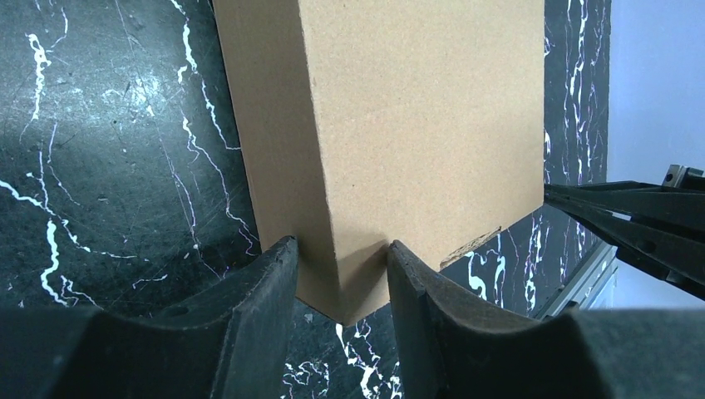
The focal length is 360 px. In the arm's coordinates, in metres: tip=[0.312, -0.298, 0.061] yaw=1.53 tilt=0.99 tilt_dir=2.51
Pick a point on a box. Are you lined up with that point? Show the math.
Box: at (387, 89)
Where the gripper would land if lowered vertically: (340, 245)
Error right in the picture ≈ 0.012 m
Error up in the picture ≈ 0.063 m
Picture right, in the arm's axes = (cos(yaw), sin(yaw)) = (cos(1.53), sin(1.53)) = (0.041, 0.999)
Picture up, in the arm's axes = (-sin(yaw), cos(yaw)) = (-0.999, 0.041)
Move = error right * picture right + error up * picture up = 0.012 * (0.041, 0.999) + 0.063 * (-0.999, 0.041) = (-0.062, 0.015) m
New position = tip + move = (0.312, -0.298) + (-0.062, 0.015) = (0.250, -0.283) m
Distance to move = sqrt((-0.062)^2 + 0.015^2) = 0.064 m
Lined up (within 0.02 m)? 0.064 >= 0.02, so no
